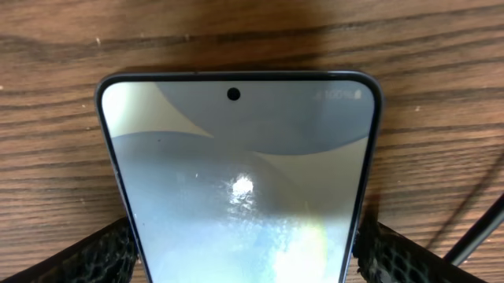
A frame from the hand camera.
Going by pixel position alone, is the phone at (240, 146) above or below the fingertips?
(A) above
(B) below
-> A
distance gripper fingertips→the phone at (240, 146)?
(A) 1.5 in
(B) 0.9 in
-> A
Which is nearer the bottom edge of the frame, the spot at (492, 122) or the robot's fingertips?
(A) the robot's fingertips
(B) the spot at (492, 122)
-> A
